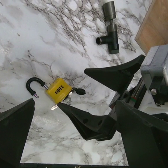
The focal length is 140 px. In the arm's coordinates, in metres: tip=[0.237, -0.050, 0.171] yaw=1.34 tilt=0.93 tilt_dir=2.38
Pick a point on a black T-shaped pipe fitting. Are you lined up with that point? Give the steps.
Black T-shaped pipe fitting: pixel (109, 26)
Going straight down, the gripper lands at: (33, 87)
Gap right in the image: about 0.192 m
Gap up in the image: about 0.147 m
Image right, in the arm's axes = (cos(yaw), sin(yaw)) = (cos(1.34), sin(1.34)) = (0.229, 0.973)
Image up, in the arm's axes = (-sin(yaw), cos(yaw)) = (-0.973, 0.229)
Move = gap right * image right + gap up * image up = 0.192 * (0.229, 0.973) + 0.147 * (-0.973, 0.229) = (-0.099, 0.220) m
Target = tip + move = (0.237, -0.050) + (-0.099, 0.220) = (0.138, 0.170) m
Distance to move = sqrt((-0.099)^2 + 0.220^2) = 0.241 m
Lined up (within 0.02 m)? 0.241 >= 0.02, so no
